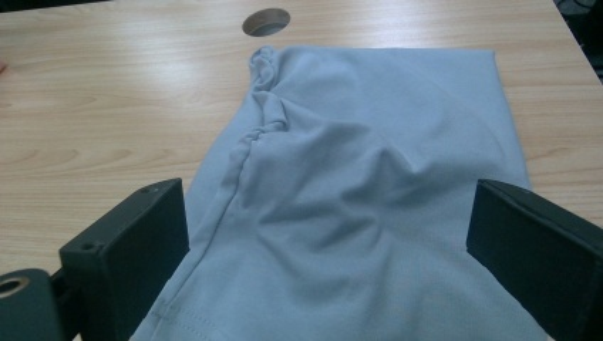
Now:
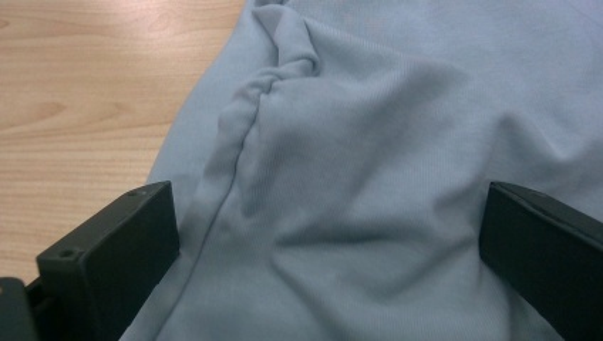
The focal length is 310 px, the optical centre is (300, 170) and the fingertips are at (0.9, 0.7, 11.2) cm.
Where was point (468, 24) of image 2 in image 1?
[380, 98]
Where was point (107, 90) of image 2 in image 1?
[159, 141]
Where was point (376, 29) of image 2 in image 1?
[324, 102]
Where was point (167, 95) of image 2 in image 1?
[198, 144]
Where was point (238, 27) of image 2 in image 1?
[244, 103]
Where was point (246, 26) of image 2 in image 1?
[249, 102]
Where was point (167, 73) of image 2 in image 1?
[199, 129]
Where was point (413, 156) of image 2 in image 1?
[332, 171]
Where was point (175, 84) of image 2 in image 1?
[204, 136]
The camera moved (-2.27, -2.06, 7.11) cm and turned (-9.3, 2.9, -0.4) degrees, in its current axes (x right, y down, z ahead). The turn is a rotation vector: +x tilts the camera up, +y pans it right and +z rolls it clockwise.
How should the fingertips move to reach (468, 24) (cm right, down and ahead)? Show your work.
Same point in image 1: (380, 98)
Lens distortion: small
With the camera's turn undone = (380, 98) rotated by (9.3, -2.9, 0.4) degrees = (368, 44)
Parallax in x = 368 - 468 = -100 px
Pixels from centre = 368 - 300 = 68 px
Depth = (focal length * move right - pixels from centre * move ahead) / parallax = (310 * (-2.27) - 68 * 7.11) / (-100) = (-703.7 - 483.48) / (-100) = -1187.18 / (-100) = 11.9 cm
Right of the camera = (x - centre x) * depth / focal length = (468 - 300) * 11.9 / 310 = 6.4 cm
Down from the camera = (y - centre y) * depth / focal length = (24 - 170) * 11.9 / 310 = -5.6 cm
Offset = (right, down, depth) - fingertips = (6.4, -5.6, 11.9) - (0.9, 0.7, 11.2) = (5.5, -6.3, 0.7) cm
Between the fingers? no
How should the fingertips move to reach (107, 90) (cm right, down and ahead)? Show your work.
Same point in image 1: (159, 141)
Lens distortion: small
With the camera's turn undone = (159, 141) rotated by (9.3, -2.9, 0.4) degrees = (135, 86)
Parallax in x = 135 - 107 = 28 px
Pixels from centre = 135 - 300 = -165 px
Depth = (focal length * move right - pixels from centre * move ahead) / parallax = (310 * (-2.27) - (-165) * 7.11) / 28 = (-703.7 - (-1173.15)) / 28 = 469.45 / 28 = 16.8 cm
Right of the camera: about -10.6 cm
Down from the camera: about -4.4 cm
Offset = (right, down, depth) - fingertips = (-10.6, -4.4, 16.8) - (0.9, 0.7, 11.2) = (-11.5, -5.1, 5.6) cm
Between the fingers? no
